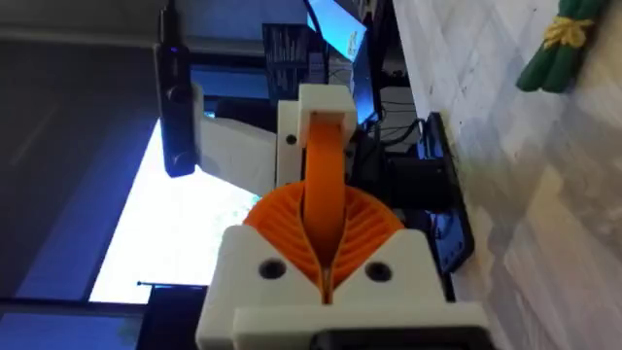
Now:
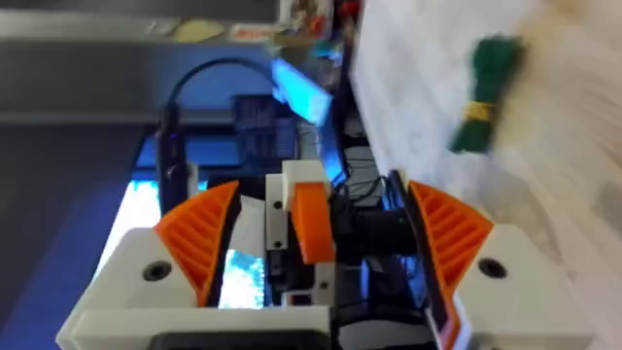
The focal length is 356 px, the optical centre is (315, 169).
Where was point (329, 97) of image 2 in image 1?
[365, 27]
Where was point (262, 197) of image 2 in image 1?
[274, 129]
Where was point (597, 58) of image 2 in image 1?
out of view
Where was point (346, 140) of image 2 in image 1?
[382, 78]
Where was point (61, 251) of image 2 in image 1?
[97, 172]
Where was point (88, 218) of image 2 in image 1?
[122, 142]
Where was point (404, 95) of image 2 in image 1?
[459, 20]
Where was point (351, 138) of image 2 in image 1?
[388, 76]
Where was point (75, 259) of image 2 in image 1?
[110, 180]
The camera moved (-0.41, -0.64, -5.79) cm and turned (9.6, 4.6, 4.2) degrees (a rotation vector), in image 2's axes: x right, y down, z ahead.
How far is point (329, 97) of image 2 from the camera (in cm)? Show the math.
Match in image 1: (365, 27)
Lens distortion: small
Without the rotation = (365, 27) rotated by (-9.6, -4.6, -4.2) degrees = (327, 91)
Disparity in y = 91 - 97 = -6 px, too small to triangulate
Depth ≈ 113.1 cm
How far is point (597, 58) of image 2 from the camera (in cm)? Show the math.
Match in image 1: out of view, so can't triangulate
Depth ≈ 20.3 cm
